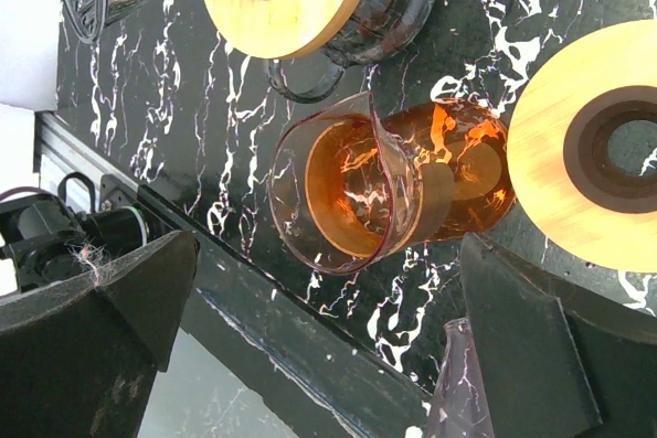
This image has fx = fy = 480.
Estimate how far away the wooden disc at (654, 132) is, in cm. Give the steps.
True size ≈ 11.7 cm
Opposite edges: (654, 20), (654, 271)
Size in pixels = 271 - 20 = 251 px
Distance = focal length * true size / size in pixels = 480 * 11.7 / 251 = 22.4 cm
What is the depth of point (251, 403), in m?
0.475
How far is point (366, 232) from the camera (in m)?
0.230
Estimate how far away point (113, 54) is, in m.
0.558
